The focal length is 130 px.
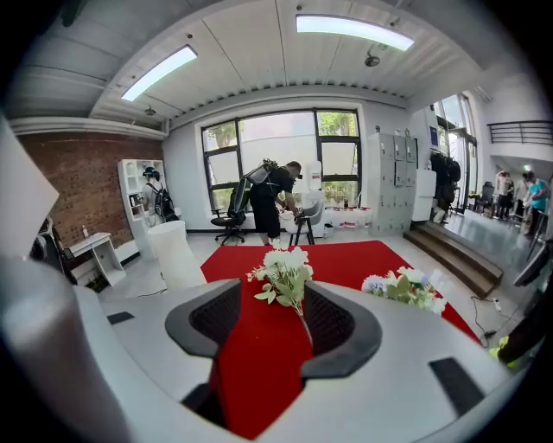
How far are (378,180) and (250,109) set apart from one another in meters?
2.797

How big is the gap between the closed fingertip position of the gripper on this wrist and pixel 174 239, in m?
0.201

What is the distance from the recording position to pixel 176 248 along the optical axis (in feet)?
0.691

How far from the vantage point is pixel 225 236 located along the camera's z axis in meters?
2.796

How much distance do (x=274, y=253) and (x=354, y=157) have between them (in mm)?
3127

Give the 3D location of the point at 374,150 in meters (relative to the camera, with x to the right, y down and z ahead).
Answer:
(1.773, -1.195, 1.818)

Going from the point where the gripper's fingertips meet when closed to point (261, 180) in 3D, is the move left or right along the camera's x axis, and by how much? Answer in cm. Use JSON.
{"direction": "left", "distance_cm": 13.6}

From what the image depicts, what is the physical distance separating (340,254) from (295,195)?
244.4 centimetres

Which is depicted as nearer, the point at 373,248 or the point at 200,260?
the point at 373,248

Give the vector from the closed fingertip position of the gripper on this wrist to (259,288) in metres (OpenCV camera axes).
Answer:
(-0.035, 0.156, 0.254)

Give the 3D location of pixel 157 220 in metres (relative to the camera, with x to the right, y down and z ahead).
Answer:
(-2.194, 0.041, 1.999)

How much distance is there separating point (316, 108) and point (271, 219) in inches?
101.31

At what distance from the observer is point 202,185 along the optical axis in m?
2.857

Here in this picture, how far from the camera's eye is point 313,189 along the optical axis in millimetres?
2194

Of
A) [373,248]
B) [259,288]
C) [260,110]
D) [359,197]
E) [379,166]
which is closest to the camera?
[259,288]

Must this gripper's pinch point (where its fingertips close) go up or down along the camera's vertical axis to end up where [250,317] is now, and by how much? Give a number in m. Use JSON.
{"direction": "down", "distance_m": 0.185}

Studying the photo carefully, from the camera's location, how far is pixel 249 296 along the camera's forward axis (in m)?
0.333

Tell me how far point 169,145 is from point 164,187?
1.097 meters

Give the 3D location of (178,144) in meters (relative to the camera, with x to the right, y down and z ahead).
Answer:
(-2.330, -1.787, 2.537)

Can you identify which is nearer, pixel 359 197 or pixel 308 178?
pixel 308 178

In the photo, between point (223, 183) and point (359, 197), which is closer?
point (359, 197)

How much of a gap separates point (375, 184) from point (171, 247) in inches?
108.25

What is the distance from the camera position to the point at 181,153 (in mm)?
2597

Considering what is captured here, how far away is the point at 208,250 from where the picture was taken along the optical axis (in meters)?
2.243

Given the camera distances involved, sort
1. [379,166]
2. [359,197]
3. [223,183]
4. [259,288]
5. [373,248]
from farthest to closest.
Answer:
[223,183], [359,197], [379,166], [373,248], [259,288]

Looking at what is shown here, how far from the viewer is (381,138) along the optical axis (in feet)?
5.304

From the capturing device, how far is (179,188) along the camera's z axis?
2832mm
